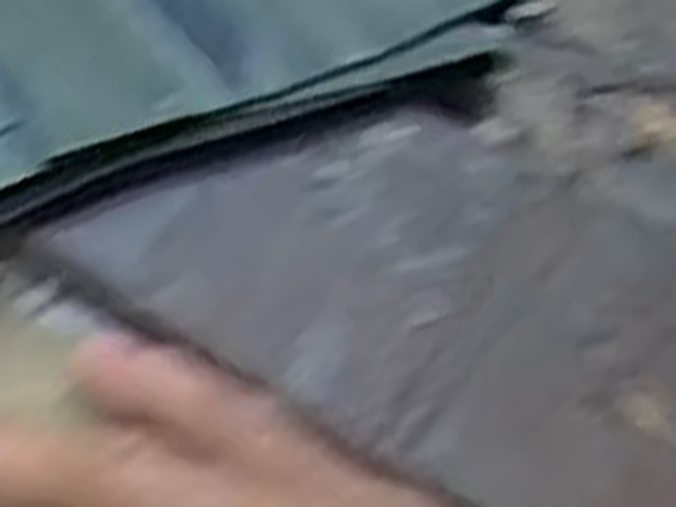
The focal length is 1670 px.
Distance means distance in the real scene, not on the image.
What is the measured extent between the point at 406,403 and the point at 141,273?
0.190ft

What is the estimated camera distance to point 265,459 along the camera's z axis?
30.2 centimetres

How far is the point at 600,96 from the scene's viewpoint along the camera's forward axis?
0.400m

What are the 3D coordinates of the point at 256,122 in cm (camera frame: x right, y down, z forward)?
(-1.7, -2.8, 35.6)

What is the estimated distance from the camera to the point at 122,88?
348mm

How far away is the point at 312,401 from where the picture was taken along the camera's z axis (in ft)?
1.050

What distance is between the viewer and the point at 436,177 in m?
0.361

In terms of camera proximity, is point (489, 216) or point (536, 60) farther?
point (536, 60)

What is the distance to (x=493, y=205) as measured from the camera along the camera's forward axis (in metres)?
0.359

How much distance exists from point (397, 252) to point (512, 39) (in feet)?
0.289

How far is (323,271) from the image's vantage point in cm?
33.9

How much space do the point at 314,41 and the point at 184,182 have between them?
46 mm

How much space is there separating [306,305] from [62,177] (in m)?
0.055

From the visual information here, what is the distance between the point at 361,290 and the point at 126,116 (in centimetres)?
6.1

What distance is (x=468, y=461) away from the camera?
0.317 m

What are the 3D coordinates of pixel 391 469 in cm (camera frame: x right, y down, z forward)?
(1.0, 4.0, 31.2)

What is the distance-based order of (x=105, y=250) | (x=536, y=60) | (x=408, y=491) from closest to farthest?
(x=408, y=491) → (x=105, y=250) → (x=536, y=60)

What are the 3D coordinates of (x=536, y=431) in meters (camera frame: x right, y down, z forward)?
(0.037, 0.034, 0.322)

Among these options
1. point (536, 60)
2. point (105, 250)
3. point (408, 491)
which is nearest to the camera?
point (408, 491)

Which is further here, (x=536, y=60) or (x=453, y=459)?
(x=536, y=60)

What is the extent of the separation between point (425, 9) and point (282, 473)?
0.124 m

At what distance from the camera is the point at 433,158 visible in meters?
0.365
